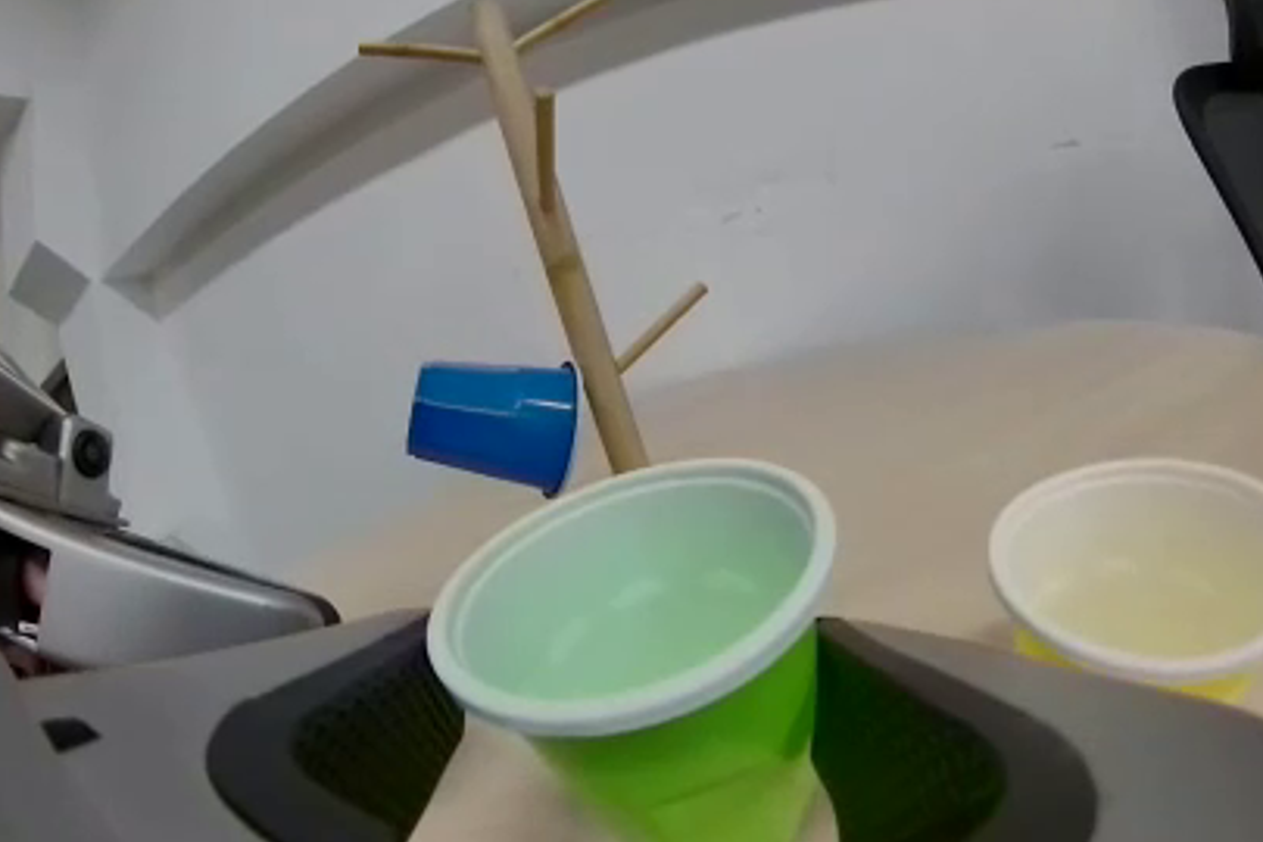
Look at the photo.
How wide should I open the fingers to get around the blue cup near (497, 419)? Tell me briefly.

A gripper closing on the blue cup near (497, 419) needs an opening of about 5.2 centimetres.

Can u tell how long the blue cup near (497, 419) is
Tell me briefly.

The longest side of the blue cup near (497, 419) is approximately 7.6 centimetres.

